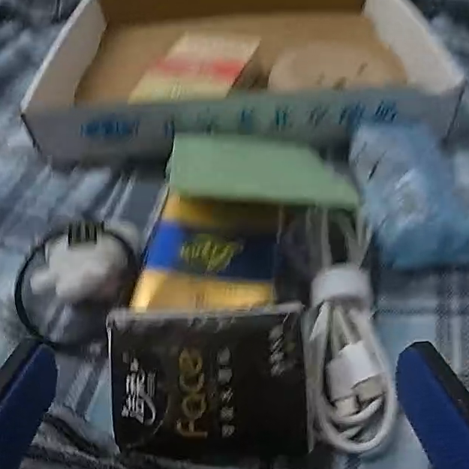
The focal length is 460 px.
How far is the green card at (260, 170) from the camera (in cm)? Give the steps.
Real span ≈ 8.2 cm
Edges: (169, 162), (346, 179)
Apparent span = √((346 − 169)² + (179 − 162)²) = 178 px
Distance = focal length × real span / apparent span = 460 × 8.2 / 178 = 21.2 cm
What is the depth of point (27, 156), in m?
0.274
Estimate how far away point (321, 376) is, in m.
0.156
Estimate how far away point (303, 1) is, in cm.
35.3
